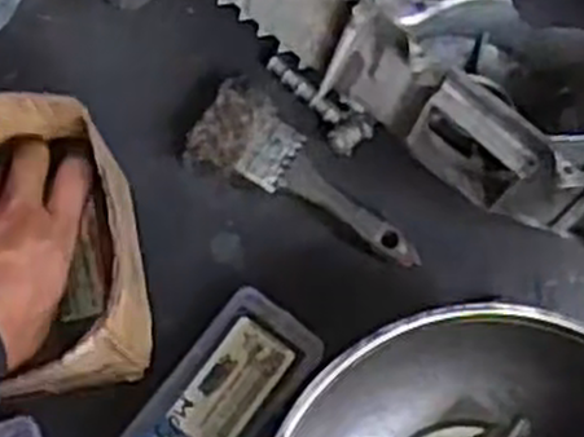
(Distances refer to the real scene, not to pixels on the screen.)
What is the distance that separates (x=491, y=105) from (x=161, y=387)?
0.845 feet

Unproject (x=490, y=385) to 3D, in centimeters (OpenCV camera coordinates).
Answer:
(12.0, 10.1, 62.2)

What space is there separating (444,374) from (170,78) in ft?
0.859

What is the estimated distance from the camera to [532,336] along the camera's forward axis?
2.000ft

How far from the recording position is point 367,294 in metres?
0.653

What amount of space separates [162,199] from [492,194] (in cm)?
21.1

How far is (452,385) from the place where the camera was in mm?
629

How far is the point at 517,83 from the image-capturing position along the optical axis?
2.249ft

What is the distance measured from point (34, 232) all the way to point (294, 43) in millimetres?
197

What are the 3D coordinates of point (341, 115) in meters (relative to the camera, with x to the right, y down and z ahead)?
(0.032, -0.066, 0.656)

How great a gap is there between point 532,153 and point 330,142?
6.10 inches

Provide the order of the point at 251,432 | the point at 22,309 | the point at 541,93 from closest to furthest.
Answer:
the point at 22,309
the point at 251,432
the point at 541,93

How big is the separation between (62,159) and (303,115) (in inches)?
6.82

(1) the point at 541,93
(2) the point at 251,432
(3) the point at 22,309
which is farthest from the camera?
(1) the point at 541,93

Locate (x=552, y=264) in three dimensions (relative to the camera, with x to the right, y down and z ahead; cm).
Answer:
(16.7, 2.9, 65.6)

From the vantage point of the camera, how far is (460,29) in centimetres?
67.9

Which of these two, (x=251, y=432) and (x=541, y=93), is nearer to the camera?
(x=251, y=432)

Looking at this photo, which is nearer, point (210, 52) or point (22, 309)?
point (22, 309)

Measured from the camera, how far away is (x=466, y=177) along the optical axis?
58.6cm

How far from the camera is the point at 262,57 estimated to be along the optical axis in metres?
0.679

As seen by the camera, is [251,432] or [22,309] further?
[251,432]

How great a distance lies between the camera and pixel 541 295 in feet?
2.137

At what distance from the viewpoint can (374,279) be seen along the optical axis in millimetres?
653
